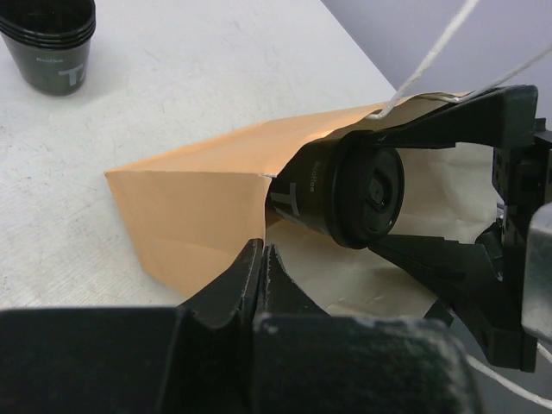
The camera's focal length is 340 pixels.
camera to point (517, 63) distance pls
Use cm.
59.3
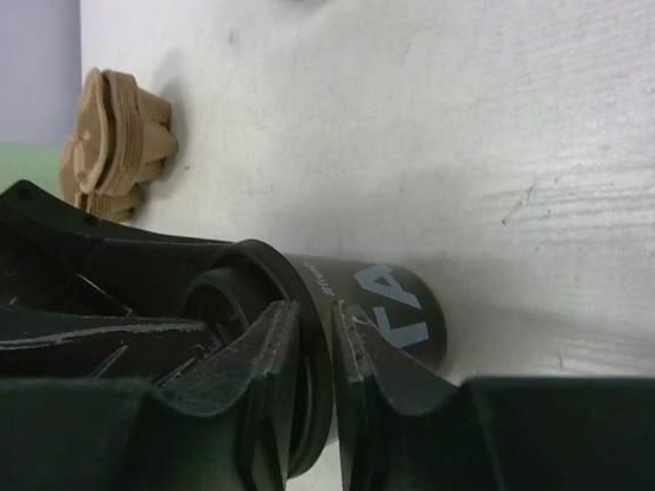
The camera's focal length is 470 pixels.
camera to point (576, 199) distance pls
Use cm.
17.3
